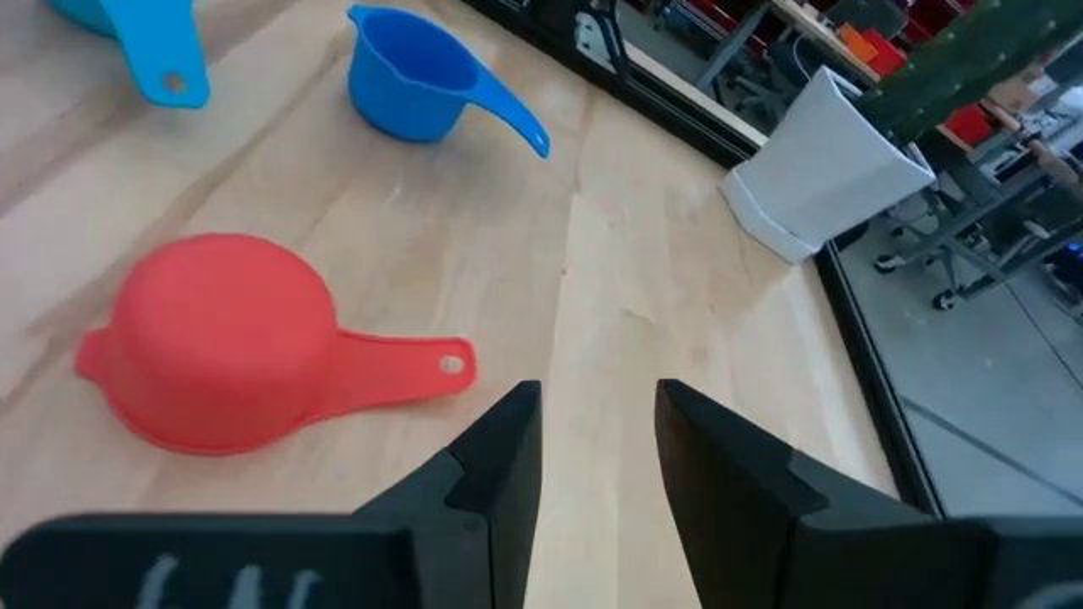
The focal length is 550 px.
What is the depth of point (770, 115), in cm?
360.9
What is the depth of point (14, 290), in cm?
18.7
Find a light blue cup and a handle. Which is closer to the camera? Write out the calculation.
Light blue cup: at (156, 49), depth ≈ 24.1 cm
Handle: at (491, 93), depth ≈ 34.3 cm
Depths: 24.1 < 34.3
Closer to the camera: light blue cup
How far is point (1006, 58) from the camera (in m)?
0.408
